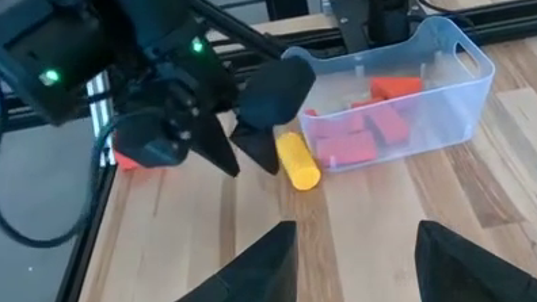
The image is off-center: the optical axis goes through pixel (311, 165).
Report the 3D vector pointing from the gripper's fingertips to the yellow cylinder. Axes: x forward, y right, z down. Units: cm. [32.1, -2.5, -2.0]
